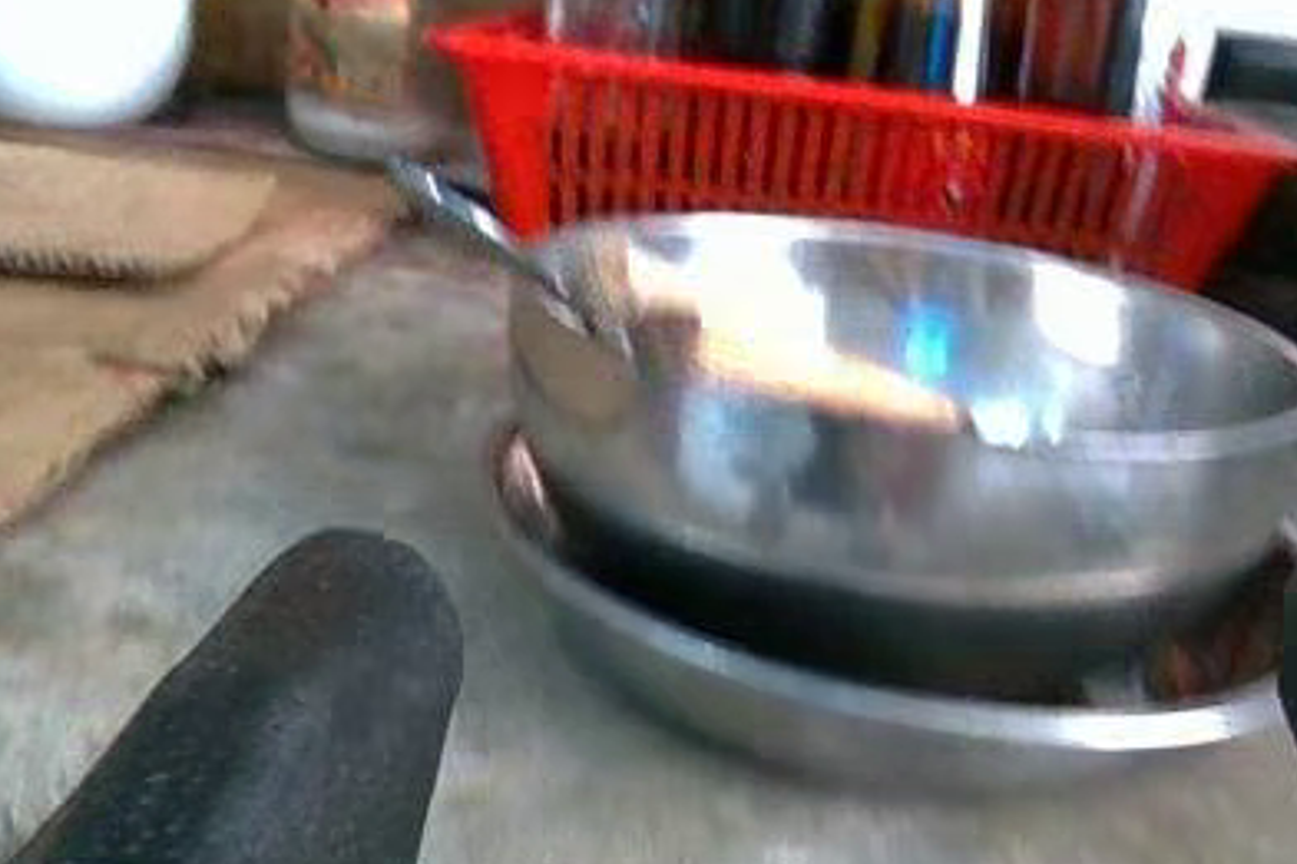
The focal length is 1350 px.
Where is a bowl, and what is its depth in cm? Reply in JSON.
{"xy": [881, 551], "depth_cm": 20.3}
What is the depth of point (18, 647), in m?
0.220
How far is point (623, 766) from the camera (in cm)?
21.2
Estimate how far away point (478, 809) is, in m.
0.198
